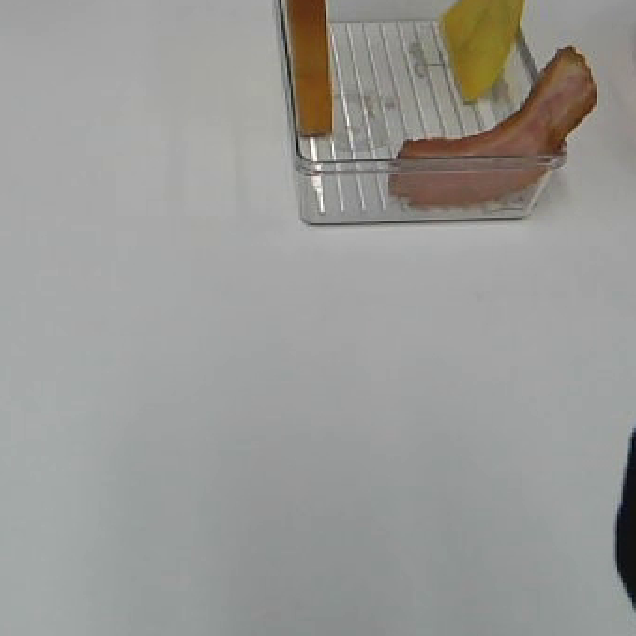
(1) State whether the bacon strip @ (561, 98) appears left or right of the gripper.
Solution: Right
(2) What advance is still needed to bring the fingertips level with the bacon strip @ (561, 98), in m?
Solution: 0.34m
